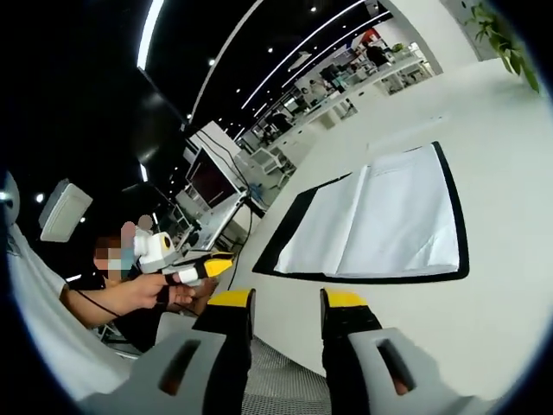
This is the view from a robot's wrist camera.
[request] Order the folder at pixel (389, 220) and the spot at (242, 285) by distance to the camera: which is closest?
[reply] folder at pixel (389, 220)
